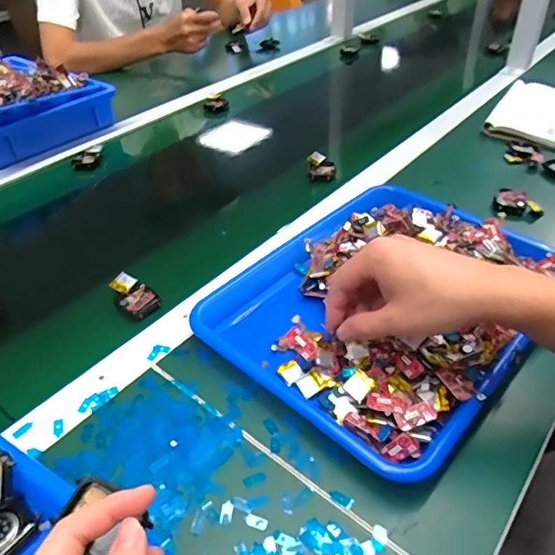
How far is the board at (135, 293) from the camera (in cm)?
51.4
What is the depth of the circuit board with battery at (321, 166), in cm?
72.1
